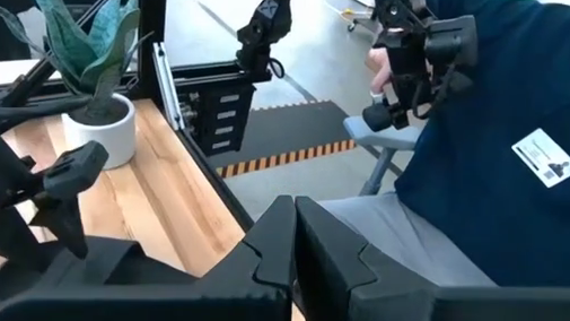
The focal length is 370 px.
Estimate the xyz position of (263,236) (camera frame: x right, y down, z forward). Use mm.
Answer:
(-5, 16, 77)

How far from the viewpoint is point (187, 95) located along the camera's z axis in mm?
727

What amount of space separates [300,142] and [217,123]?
135.8cm

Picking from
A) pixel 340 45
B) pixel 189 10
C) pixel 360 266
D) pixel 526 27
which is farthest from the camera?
pixel 340 45

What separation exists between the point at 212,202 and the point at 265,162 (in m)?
1.426

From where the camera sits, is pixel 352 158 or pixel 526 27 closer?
pixel 526 27

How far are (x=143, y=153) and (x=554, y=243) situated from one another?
71.1 cm

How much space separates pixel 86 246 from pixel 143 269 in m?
0.071

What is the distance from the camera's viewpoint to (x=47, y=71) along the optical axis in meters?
0.541

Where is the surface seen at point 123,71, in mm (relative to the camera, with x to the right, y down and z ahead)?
(-207, -113, 454)

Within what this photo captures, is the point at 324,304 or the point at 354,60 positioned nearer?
the point at 324,304

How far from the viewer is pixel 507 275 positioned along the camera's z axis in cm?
72.4

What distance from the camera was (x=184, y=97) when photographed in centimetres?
72.6

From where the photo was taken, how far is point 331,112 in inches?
98.43

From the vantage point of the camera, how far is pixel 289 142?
211.9 centimetres

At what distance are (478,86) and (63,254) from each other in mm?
727

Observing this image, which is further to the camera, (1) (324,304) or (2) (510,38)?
(2) (510,38)

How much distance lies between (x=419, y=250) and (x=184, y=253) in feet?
1.714

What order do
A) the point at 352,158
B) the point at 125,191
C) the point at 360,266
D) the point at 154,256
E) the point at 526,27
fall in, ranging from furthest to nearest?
the point at 352,158
the point at 526,27
the point at 125,191
the point at 154,256
the point at 360,266

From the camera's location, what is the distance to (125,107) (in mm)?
518

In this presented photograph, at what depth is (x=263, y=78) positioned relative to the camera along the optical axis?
83.6 cm

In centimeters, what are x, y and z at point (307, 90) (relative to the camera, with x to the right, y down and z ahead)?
(16.1, -50.9, 267.8)

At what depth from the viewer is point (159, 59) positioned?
0.616m
